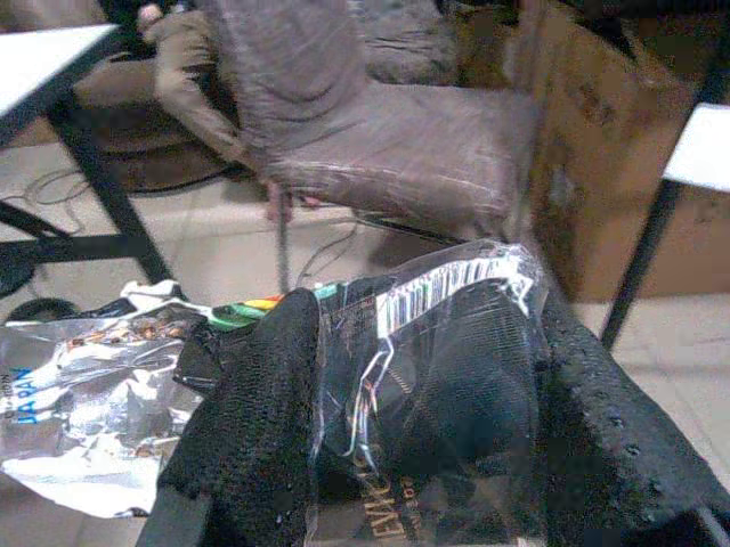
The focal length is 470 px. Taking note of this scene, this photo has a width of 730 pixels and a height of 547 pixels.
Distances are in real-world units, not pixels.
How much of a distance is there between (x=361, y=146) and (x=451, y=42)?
516 mm

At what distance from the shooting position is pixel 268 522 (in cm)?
6.4

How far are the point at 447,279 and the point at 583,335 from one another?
0.024 metres

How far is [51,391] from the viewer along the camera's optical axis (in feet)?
0.340

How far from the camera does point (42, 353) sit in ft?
0.362

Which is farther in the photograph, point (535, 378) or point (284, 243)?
point (284, 243)

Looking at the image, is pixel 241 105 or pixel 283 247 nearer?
pixel 241 105

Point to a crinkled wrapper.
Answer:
(445,377)

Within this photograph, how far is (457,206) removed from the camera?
70.6cm

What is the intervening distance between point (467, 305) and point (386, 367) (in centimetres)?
1.8

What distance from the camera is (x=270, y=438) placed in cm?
6.3

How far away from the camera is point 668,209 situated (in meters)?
0.681

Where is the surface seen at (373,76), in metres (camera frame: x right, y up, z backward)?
(0.008, 0.481, -1.125)

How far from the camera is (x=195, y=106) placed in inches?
46.86

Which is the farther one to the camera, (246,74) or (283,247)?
(283,247)

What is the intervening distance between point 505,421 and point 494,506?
0.053 ft

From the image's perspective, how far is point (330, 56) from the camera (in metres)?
0.908

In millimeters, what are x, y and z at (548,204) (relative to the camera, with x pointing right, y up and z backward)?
(431, 169, -1122)
